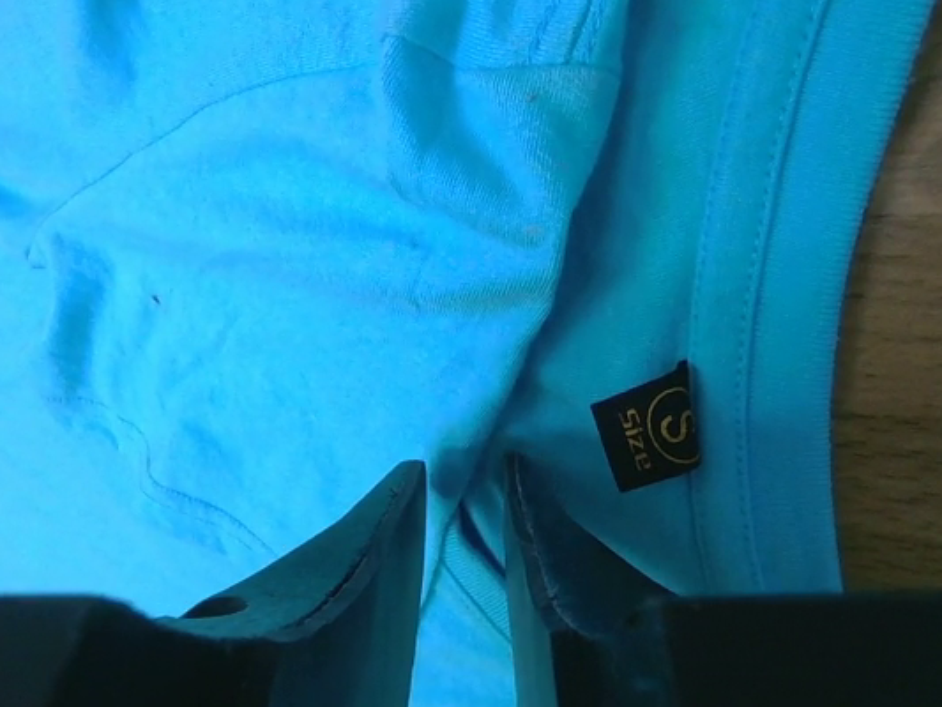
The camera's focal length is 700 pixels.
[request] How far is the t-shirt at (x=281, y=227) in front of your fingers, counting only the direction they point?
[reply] 4.5 centimeters.
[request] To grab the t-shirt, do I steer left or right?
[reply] Left.
